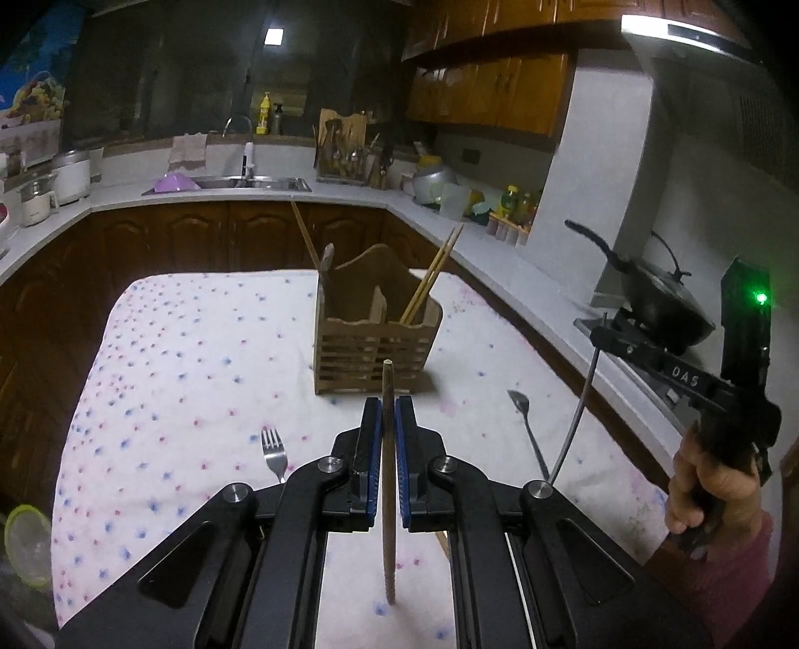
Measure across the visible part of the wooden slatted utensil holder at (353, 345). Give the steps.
True span ≈ 14.8 cm
Edges: (315, 319), (442, 319)
Span in the image = 442 - 315 = 127 px
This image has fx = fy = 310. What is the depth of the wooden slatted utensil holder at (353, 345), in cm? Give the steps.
Depth = focal length · true span / span in the image = 310 · 14.8 / 127 = 36.1 cm
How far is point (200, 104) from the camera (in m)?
1.225
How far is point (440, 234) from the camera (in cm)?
102.1
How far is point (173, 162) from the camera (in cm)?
123.4
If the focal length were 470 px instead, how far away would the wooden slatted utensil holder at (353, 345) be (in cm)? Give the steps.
Depth = focal length · true span / span in the image = 470 · 14.8 / 127 = 54.8 cm
